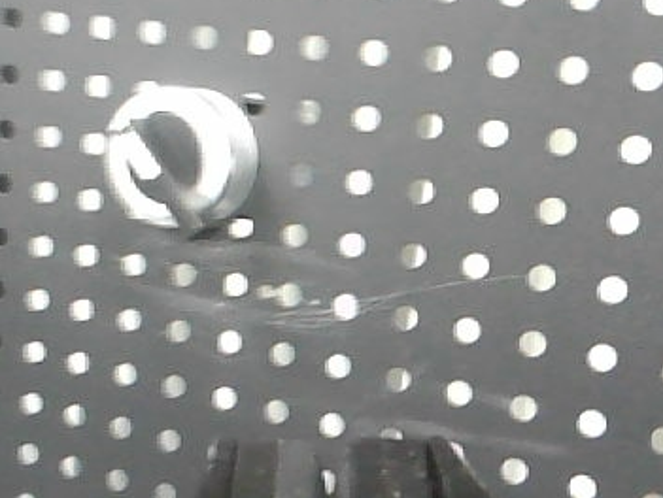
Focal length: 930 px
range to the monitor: no monitor in this image
estimated depth of the silver knob: 23.6 cm
